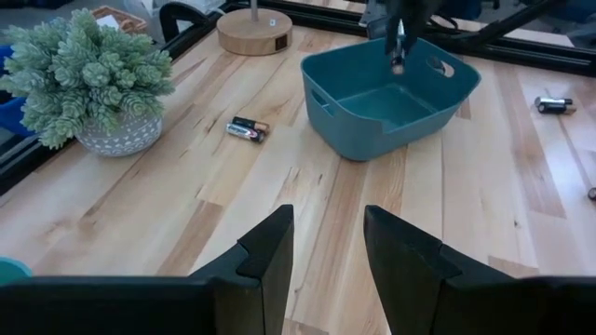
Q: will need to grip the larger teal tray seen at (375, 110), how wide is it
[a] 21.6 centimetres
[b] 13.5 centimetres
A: [a] 21.6 centimetres
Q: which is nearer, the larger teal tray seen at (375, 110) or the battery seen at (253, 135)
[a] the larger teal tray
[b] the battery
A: [b] the battery
